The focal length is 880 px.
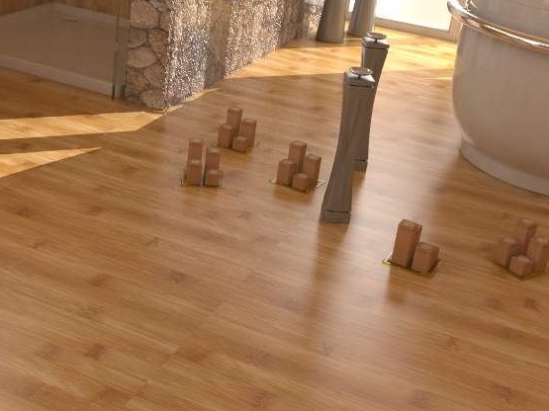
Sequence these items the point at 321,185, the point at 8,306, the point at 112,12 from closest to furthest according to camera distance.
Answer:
the point at 8,306, the point at 321,185, the point at 112,12

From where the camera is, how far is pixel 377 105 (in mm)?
3785

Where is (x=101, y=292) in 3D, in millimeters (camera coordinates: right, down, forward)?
(-432, 219, 2181)

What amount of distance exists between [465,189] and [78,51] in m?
1.86

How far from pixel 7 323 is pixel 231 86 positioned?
1.98 m

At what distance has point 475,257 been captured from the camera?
2.64m

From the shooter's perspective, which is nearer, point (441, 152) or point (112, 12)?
point (441, 152)

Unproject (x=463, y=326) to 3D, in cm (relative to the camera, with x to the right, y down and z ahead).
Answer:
(47, 30, 229)

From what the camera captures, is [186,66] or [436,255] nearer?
[436,255]

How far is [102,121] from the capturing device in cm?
322

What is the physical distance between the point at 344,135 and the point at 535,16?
742 mm

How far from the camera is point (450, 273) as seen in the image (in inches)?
99.6

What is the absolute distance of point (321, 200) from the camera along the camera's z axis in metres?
2.85

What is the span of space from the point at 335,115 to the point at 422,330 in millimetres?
1526

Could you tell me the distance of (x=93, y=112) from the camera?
329cm

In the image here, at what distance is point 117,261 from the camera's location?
2329 millimetres

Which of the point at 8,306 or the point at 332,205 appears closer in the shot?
the point at 8,306

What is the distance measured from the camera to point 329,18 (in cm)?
458

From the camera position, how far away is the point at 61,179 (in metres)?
2.73

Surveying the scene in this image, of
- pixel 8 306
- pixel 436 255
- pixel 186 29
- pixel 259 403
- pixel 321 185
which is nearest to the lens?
pixel 259 403

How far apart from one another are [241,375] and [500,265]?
981 millimetres

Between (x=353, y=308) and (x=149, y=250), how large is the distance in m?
0.57

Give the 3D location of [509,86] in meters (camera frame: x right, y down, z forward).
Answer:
(0.76, -0.39, 2.93)
